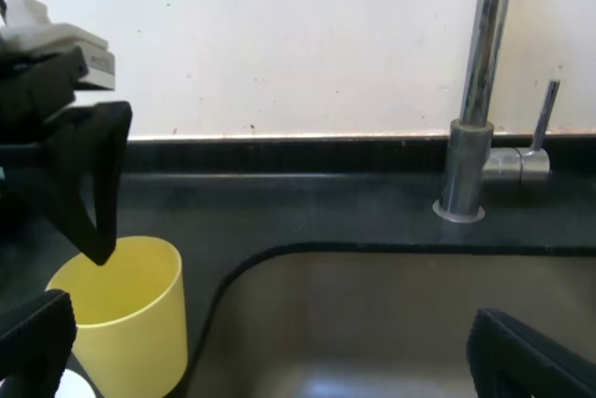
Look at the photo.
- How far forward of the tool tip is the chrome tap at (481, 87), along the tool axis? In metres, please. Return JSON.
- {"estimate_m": 0.273}
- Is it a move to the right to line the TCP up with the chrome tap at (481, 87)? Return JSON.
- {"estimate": true}
